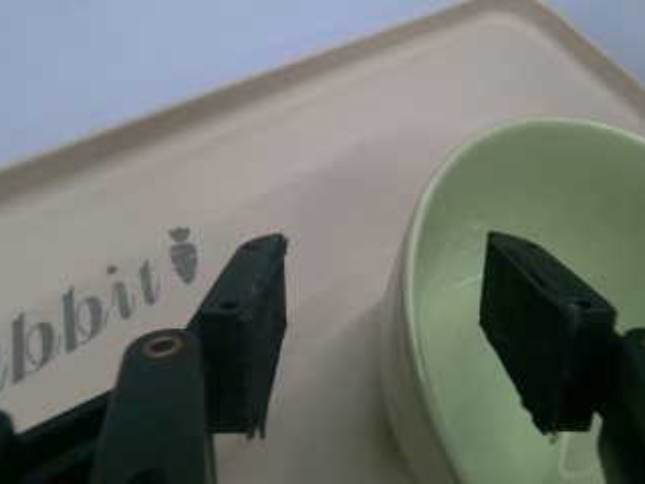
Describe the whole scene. A black two-fingered gripper reaches in from the bottom, with one finger over the inside of a light green bowl and the other outside it. The bowl sits on a pale tray printed with grey lettering and a small carrot. The surface beyond the tray is a plain bluish white.
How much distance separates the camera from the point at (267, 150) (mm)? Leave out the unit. 170
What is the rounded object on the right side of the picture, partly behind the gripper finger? A light green bowl
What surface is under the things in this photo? A pale beige or pinkish tray with a raised rim lies on a light bluish-white surface.
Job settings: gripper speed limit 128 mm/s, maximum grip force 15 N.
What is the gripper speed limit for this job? 128 mm/s
